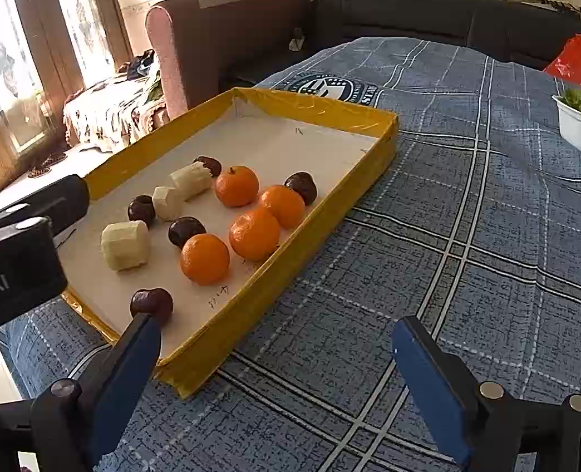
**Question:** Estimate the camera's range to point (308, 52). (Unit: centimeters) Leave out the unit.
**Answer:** 148.1

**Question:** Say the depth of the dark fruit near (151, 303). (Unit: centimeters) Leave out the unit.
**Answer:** 19.8

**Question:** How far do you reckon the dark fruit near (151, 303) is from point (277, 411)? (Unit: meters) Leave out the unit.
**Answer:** 0.100

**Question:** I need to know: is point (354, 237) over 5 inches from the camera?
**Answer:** yes

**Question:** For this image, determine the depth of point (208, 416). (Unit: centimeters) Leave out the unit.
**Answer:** 16.6

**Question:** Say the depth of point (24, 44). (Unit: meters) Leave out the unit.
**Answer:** 1.850

